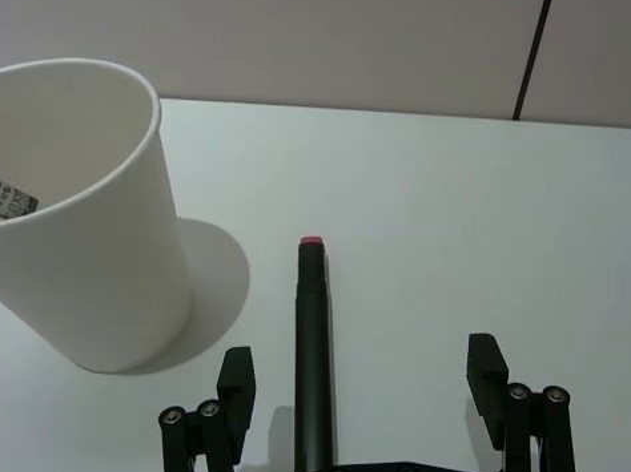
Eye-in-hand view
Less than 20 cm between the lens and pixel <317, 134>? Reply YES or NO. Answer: NO.
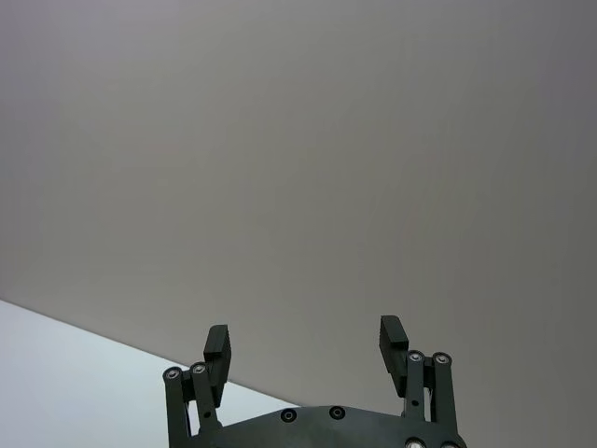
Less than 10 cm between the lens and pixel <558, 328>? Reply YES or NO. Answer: NO.
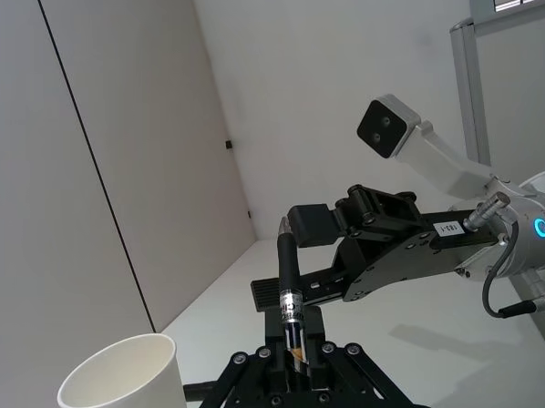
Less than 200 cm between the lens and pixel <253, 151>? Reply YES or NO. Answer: YES.
